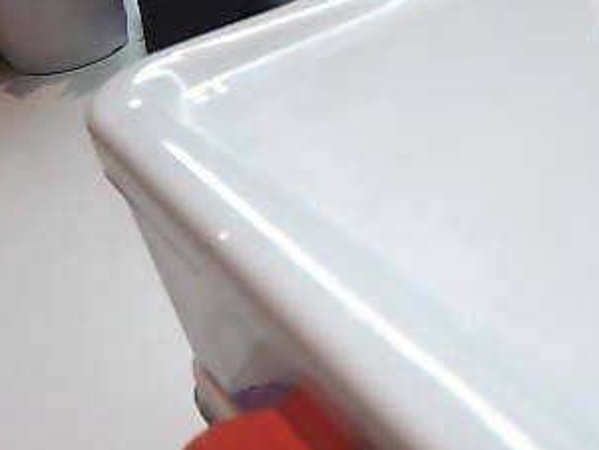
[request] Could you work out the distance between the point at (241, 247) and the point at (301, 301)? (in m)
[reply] approximately 0.014m
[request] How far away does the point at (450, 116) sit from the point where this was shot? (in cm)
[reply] approximately 12.2cm
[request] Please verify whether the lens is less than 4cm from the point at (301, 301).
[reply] no
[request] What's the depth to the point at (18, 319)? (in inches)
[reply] approximately 22.4in
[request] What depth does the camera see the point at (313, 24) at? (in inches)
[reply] approximately 6.0in
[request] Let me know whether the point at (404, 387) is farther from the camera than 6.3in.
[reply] no
